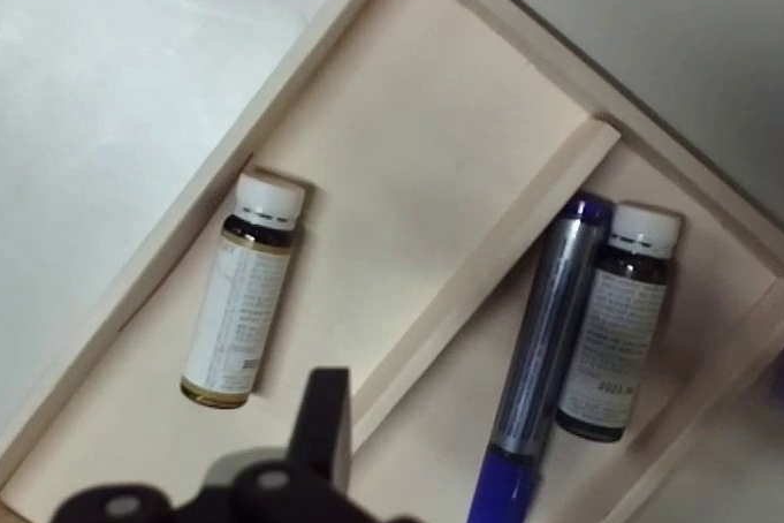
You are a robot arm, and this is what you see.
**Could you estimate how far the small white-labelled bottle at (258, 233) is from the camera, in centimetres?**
27.0 cm

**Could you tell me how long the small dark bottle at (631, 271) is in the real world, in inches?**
3.1 in

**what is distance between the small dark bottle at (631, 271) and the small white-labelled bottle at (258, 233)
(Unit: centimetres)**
12.0 cm

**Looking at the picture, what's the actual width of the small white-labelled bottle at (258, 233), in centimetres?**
2.3 cm

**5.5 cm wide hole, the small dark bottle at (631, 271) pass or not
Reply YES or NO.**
YES

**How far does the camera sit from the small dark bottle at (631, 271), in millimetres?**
271 mm

